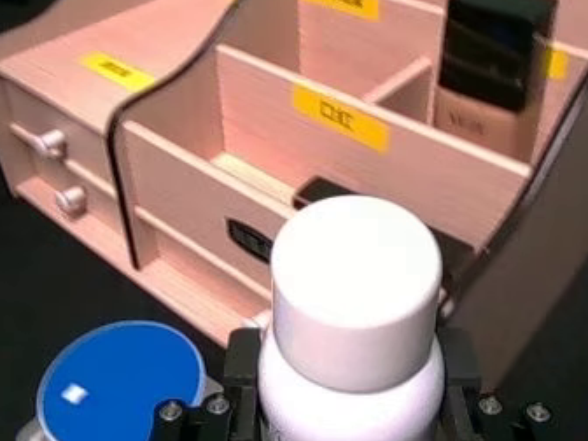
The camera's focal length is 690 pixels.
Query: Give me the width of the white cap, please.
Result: I'd put it at 0.031 m.
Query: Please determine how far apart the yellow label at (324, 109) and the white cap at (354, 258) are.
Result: About 0.161 m.
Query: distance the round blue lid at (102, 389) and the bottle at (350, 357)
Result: Roughly 0.137 m in a straight line.
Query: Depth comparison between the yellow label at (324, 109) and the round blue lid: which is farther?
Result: The yellow label is more distant.
